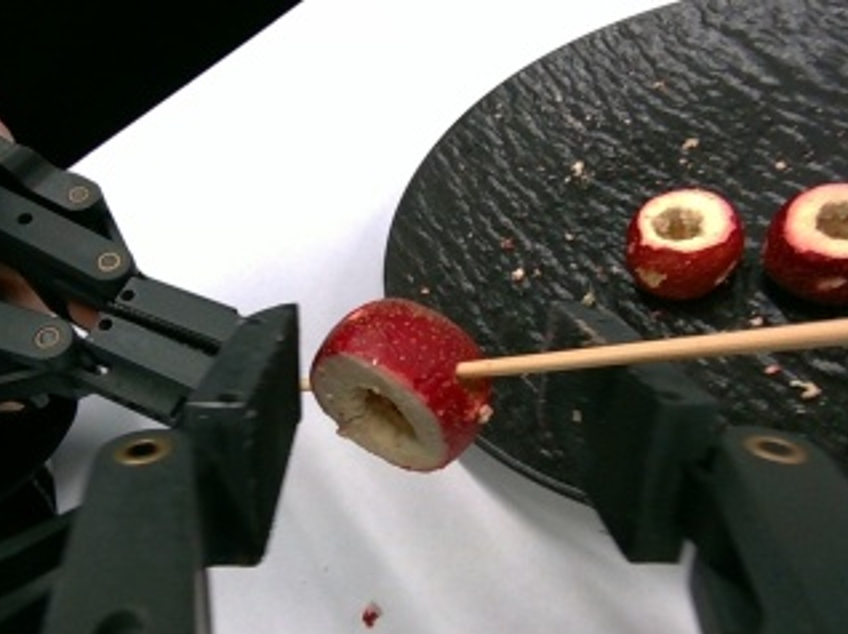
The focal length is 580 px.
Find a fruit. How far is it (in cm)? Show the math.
Position in the image: (396, 398)
Endpoints: (327, 335), (480, 427)
Span in the image = √((480 − 327)² + (427 − 335)²) = 179 px
Real span ≈ 2.8 cm
Depth = focal length × real span / span in the image = 580 × 2.8 / 179 = 9.1 cm
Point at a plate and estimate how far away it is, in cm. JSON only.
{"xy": [753, 99], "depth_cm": 19.9}
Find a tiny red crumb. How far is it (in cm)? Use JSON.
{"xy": [372, 611], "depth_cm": 16.1}
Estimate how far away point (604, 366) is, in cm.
7.6
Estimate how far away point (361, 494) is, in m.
0.185
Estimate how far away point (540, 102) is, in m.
0.237
